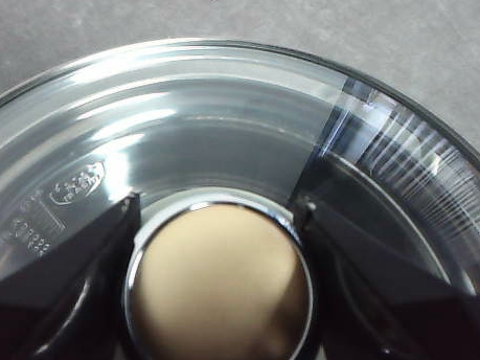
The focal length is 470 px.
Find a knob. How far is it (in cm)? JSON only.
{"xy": [220, 284], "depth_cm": 9.8}
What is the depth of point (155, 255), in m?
0.101
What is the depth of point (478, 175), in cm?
16.6
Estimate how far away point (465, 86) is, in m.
0.393
